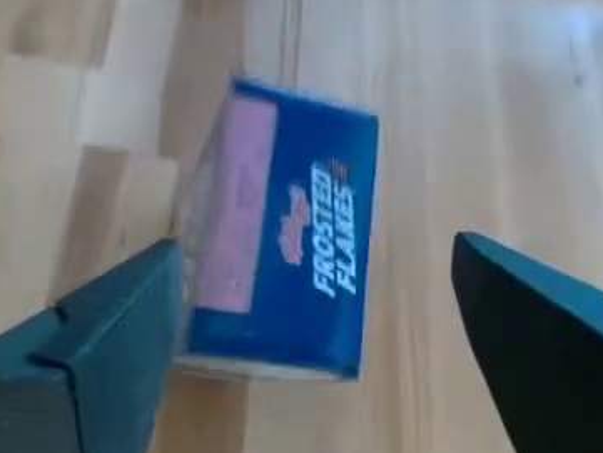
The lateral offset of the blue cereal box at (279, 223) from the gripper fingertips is 0.01 m left.
